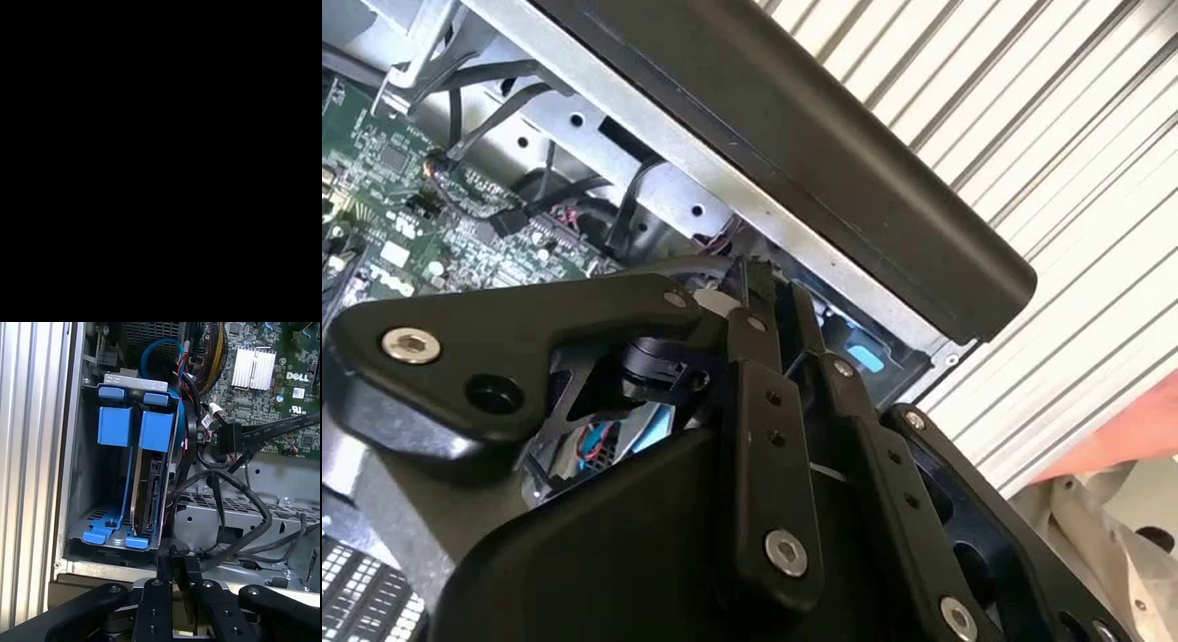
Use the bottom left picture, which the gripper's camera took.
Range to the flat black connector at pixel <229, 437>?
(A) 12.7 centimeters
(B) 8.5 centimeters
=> (A) 12.7 centimeters
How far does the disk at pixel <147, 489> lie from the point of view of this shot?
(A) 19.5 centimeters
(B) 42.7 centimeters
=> (A) 19.5 centimeters
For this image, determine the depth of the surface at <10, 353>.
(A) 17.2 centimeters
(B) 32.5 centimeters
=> (B) 32.5 centimeters
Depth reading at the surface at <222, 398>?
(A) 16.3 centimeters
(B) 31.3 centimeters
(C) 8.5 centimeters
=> (B) 31.3 centimeters
